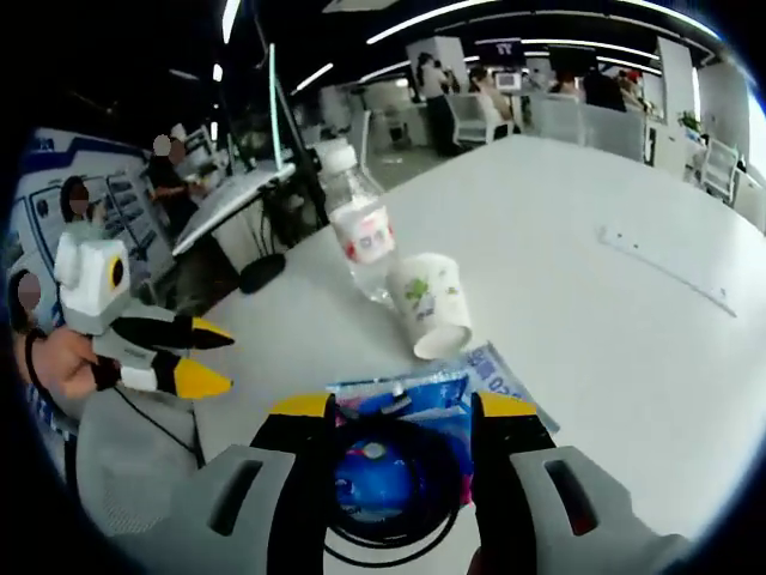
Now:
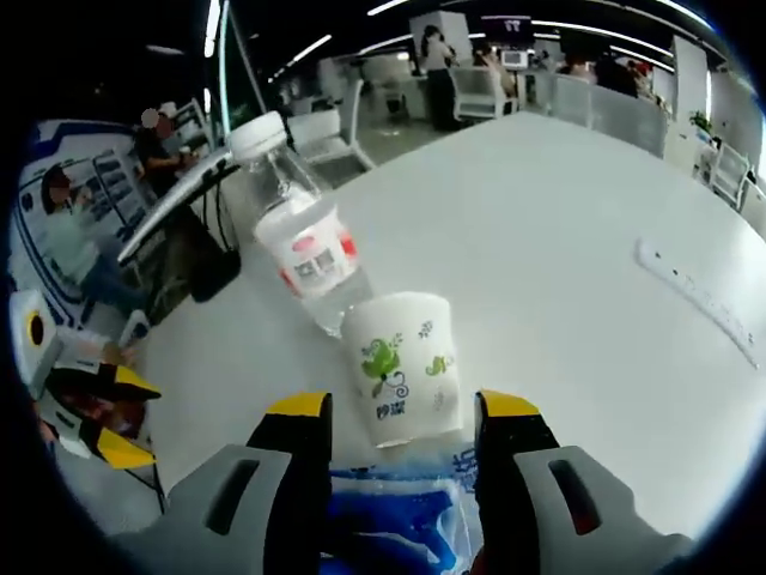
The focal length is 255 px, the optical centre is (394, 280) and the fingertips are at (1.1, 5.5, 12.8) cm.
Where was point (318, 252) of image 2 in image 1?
[375, 230]
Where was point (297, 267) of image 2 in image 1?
[362, 239]
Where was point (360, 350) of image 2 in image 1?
[404, 286]
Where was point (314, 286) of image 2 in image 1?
[371, 253]
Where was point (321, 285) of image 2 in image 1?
[375, 252]
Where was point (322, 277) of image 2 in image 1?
[376, 247]
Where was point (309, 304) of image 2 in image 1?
[361, 273]
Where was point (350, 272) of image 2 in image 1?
[391, 247]
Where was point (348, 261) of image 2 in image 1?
[391, 239]
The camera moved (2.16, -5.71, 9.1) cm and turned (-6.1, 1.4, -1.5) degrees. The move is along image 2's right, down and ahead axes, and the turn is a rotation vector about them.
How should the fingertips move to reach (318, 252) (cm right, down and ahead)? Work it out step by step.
In image 1: (375, 230)
Lens distortion: small
Corrected for the turn = (375, 230) rotated by (6.1, -1.4, 1.5) degrees = (370, 200)
Disparity in x = 370 - 318 = 52 px
Pixels from centre = 370 - 394 = -24 px
Depth = (focal length × move right - pixels from centre × move ahead) / disparity = (255 × 2.16 - (-24) × 9.1) / 52 = (550.8 - (-218.4)) / 52 = 769.2 / 52 = 14.8 cm
Right of the camera ≈ -4.6 cm
Down from the camera ≈ -1.7 cm
From the fingertips = (right, down, depth) - fingertips = (-4.6, -1.7, 14.8) - (1.1, 5.5, 12.8) = (-5.7, -7.2, 2.0) cm
Between the fingers? no
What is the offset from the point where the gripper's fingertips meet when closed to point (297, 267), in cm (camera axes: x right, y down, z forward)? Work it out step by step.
In image 1: (362, 239)
Lens distortion: too large to triangulate
Depth ≈ 14.1 cm
Right of the camera ≈ -5.7 cm
Down from the camera ≈ -0.8 cm
From the fingertips = (right, down, depth) - fingertips = (-5.7, -0.8, 14.1) - (1.1, 5.5, 12.8) = (-6.8, -6.3, 1.3) cm
Between the fingers? no
